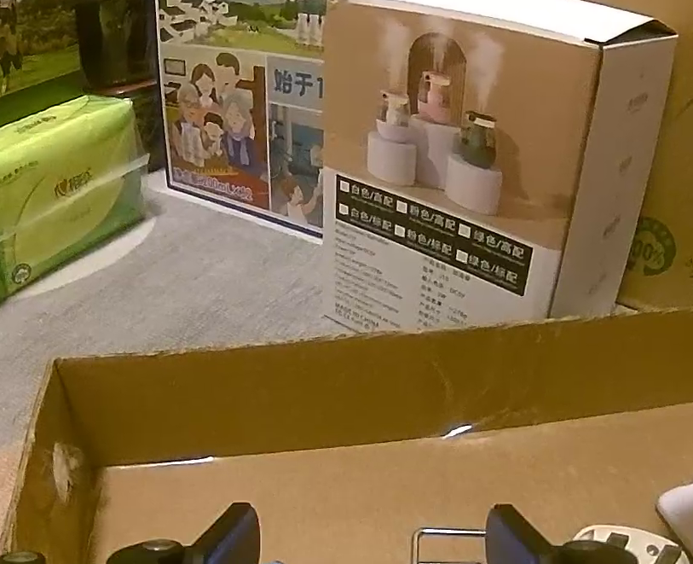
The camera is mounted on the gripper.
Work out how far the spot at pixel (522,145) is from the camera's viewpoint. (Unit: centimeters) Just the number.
23.8
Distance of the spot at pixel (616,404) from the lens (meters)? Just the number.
0.287
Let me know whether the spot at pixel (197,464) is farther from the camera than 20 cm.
Yep
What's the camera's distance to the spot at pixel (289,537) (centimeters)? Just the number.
23.2
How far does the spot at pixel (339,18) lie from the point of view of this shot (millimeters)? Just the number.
270
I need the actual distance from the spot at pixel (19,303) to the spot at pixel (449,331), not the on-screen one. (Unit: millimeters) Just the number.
277
